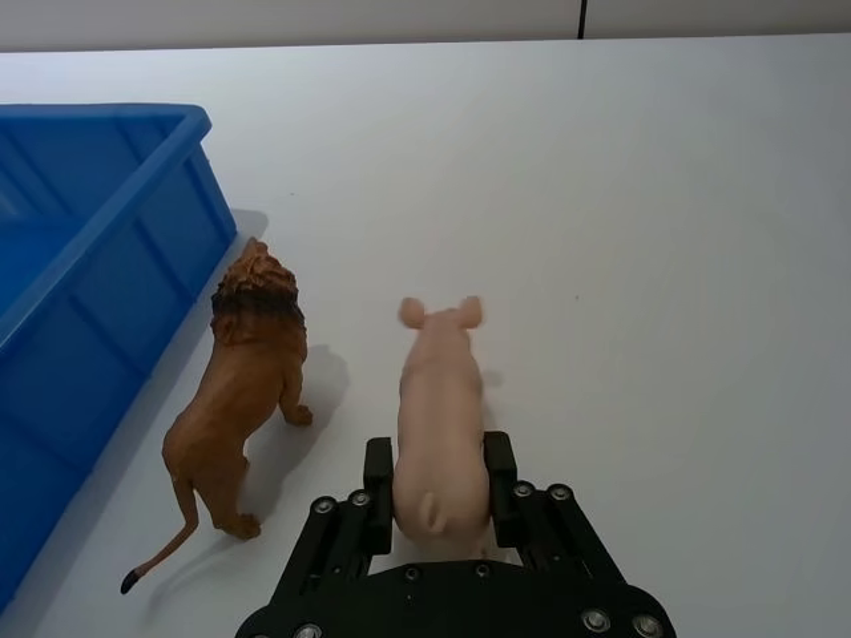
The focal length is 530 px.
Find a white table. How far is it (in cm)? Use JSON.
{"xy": [666, 201], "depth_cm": 28.5}
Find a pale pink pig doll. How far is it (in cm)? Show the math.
Location: (442, 423)
Endpoints: (397, 429), (483, 427)
Span in the image = √((483 - 397)² + (429 - 427)²) = 86 px
True span ≈ 2.7 cm
Depth = focal length × true span / span in the image = 530 × 2.7 / 86 = 16.6 cm
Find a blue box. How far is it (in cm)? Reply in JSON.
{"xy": [80, 305], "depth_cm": 19.7}
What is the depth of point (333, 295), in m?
0.266
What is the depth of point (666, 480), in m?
0.189
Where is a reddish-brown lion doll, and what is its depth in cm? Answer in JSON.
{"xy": [247, 387], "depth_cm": 17.6}
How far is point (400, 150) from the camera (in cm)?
34.4
